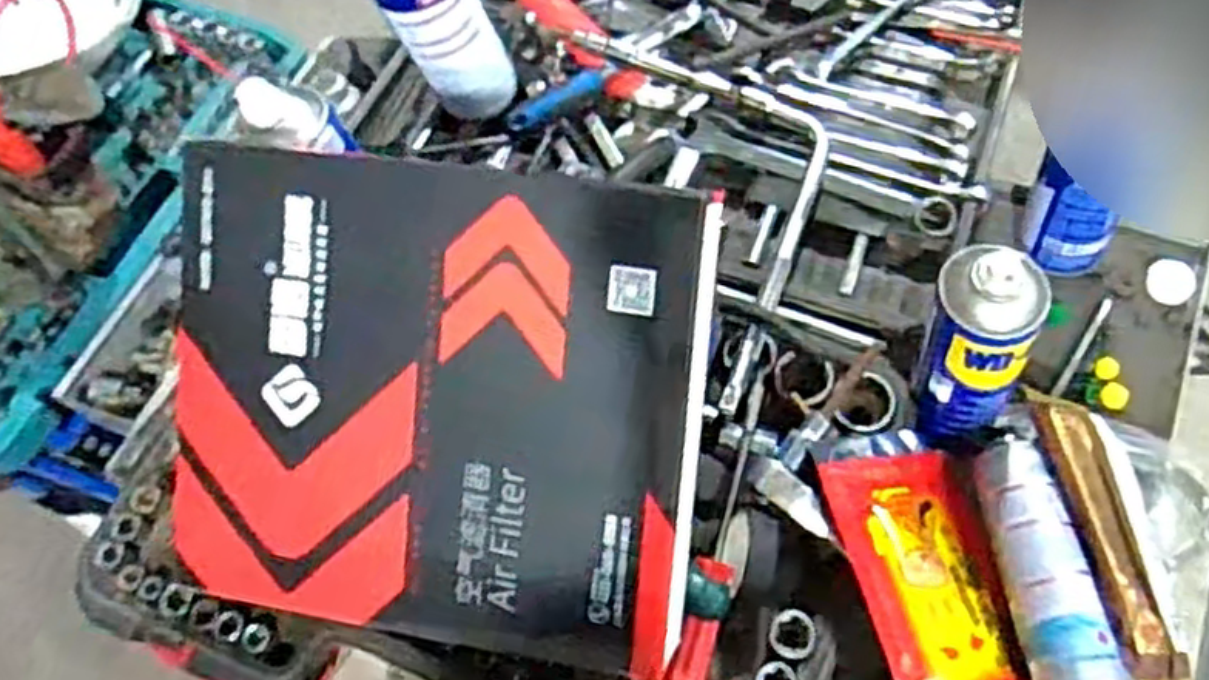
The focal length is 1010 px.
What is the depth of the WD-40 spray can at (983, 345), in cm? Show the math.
Edges: (1001, 244), (953, 440)
Real span: about 12.3 cm
Apparent span = sqrt((1001 - 953)^2 + (440 - 244)^2) = 202 px
Distance from the camera = focal length * real span / apparent span = 1010 * 12.3 / 202 = 61.5 cm
